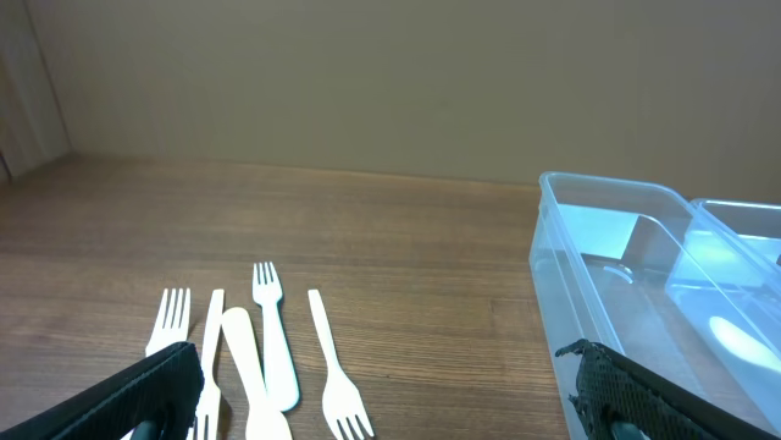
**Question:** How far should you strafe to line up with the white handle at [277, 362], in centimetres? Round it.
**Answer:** left by 8 cm

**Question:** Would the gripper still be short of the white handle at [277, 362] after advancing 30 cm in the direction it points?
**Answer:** no

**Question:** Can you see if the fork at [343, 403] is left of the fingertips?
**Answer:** yes

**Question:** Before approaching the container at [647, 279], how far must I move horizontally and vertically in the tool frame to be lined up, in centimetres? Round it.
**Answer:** right by 27 cm, down by 17 cm

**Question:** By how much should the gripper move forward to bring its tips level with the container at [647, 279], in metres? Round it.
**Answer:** 0.28 m

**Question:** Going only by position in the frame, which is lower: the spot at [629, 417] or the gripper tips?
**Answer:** the spot at [629, 417]

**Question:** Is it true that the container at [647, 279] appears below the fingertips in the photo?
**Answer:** no

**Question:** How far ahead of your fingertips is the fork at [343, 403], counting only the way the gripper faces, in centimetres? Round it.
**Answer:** 12 cm

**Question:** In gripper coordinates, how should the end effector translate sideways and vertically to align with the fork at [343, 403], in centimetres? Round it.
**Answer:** left by 3 cm, down by 16 cm

